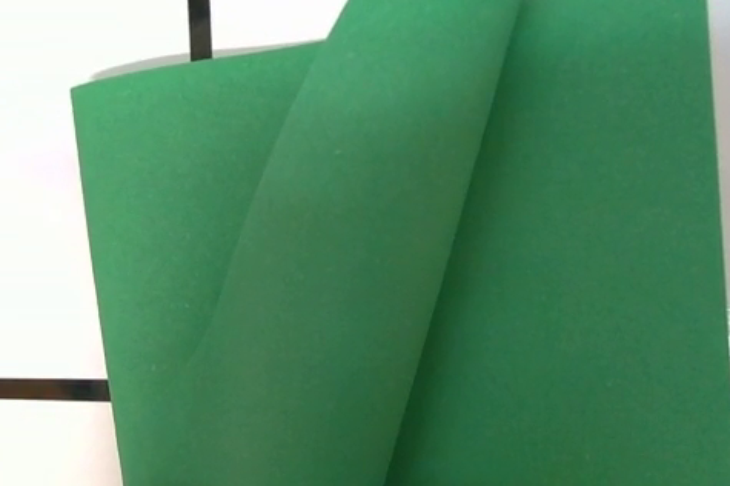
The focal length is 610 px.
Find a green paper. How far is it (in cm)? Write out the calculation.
Position in the image: (278, 196)
Edge pixels: (106, 347), (722, 304)
Span in the image = sqrt((722 - 106)**2 + (347 - 304)**2) = 617 px
True span ~ 8.7 cm
Distance from the camera = focal length * true span / span in the image = 610 * 8.7 / 617 = 8.6 cm
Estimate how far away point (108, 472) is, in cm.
9.9
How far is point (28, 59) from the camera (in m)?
0.10
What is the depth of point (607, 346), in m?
0.08
